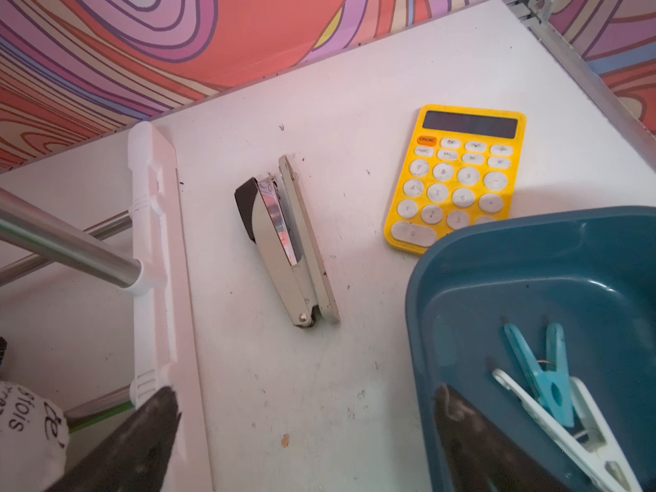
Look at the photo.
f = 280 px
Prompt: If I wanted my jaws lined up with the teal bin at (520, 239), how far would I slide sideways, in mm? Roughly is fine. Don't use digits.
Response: one hundred thirty millimetres right

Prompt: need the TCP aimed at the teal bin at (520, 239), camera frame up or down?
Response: up

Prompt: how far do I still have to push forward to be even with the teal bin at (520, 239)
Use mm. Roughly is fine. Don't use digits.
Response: ninety millimetres

